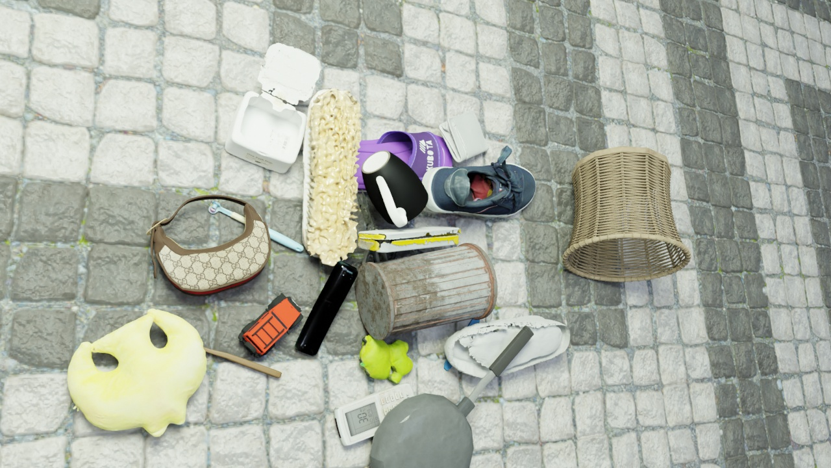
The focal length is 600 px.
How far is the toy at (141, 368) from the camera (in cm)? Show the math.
Edge pixels: (67, 371), (206, 371)
True span parallel to the image plane ≈ 18.1 cm
Span in pixels = 206 − 67 = 139 px
Distance from the camera = focal length × true span / span in pixels = 600 × 18.1 / 139 = 78.1 cm
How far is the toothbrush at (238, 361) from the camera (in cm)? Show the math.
Edge pixels: (204, 348), (281, 375)
True span parallel to the image plane ≈ 11.7 cm
Span in pixels = √((281 − 204)² + (375 − 348)²) = 82 px
Distance from the camera = focal length × true span / span in pixels = 600 × 11.7 / 82 = 85.6 cm
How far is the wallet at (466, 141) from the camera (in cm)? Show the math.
Edge pixels: (454, 116), (472, 157)
True span parallel to the image plane ≈ 8.4 cm
Span in pixels = √((472 − 454)² + (157 − 116)²) = 45 px
Distance from the camera = focal length × true span / span in pixels = 600 × 8.4 / 45 = 112.0 cm
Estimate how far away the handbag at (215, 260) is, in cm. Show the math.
Edge pixels: (149, 245), (271, 245)
True span parallel to the image plane ≈ 17.4 cm
Span in pixels = 271 − 149 = 122 px
Distance from the camera = focal length × true span / span in pixels = 600 × 17.4 / 122 = 85.6 cm
